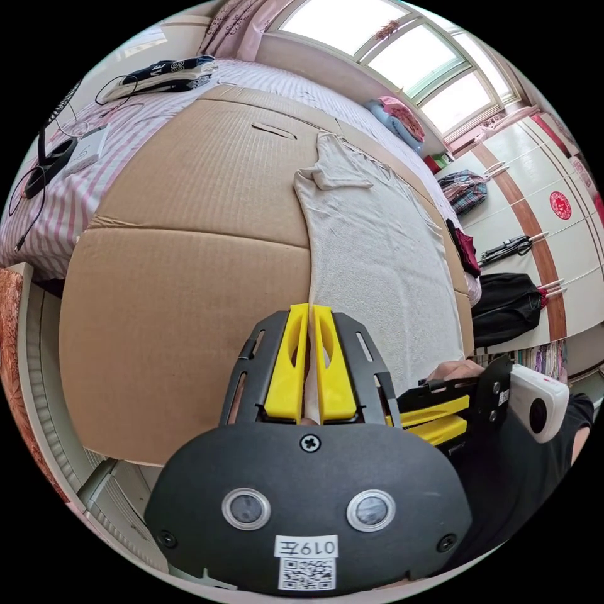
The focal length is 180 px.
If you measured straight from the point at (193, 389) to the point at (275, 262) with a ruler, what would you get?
Somewhere around 19.7 cm.
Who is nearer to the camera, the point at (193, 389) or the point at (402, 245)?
It looks like the point at (193, 389) is nearer.
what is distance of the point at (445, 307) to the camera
About 49.3 cm.
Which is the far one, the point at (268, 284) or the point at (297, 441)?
Looks like the point at (268, 284).
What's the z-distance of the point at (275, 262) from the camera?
Somewhere near 24.7 cm.
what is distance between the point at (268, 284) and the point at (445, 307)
That's roughly 59.2 cm.
